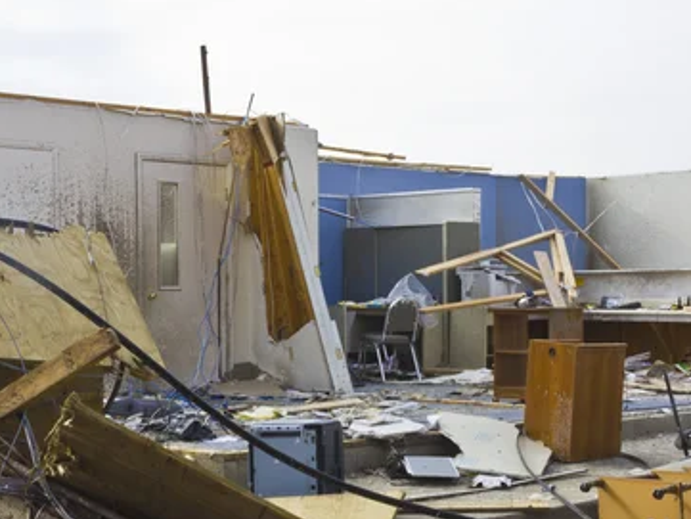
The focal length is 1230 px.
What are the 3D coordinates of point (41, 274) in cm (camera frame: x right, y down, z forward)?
(-131, 7, 537)

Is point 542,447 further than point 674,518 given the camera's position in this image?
Yes

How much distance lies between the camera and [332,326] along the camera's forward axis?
43.4 feet

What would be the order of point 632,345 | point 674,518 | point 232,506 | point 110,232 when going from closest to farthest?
1. point 232,506
2. point 674,518
3. point 110,232
4. point 632,345

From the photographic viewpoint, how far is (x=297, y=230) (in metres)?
13.2

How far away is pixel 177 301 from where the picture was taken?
13563 mm

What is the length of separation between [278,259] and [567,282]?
14.2ft

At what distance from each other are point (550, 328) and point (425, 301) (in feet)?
6.04

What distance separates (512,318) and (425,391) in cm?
132

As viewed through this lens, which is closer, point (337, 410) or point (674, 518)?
point (674, 518)

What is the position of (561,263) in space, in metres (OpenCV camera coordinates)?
(2.89, 0.05, 16.40)

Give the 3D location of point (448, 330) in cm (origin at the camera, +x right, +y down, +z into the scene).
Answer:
(135, 93, 1612)

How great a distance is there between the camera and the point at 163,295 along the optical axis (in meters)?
13.5

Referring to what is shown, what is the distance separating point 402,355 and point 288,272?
10.1 ft

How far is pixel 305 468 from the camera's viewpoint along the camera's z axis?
5.67m

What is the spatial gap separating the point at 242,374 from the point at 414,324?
252 cm

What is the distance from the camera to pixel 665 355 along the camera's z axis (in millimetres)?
16514

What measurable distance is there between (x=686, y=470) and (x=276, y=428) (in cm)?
271

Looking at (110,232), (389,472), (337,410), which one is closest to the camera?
(389,472)

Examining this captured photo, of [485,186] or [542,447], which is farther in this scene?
[485,186]

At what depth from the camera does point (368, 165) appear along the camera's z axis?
19.0 meters

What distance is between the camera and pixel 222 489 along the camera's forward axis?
468 cm

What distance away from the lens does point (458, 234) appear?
16717 mm
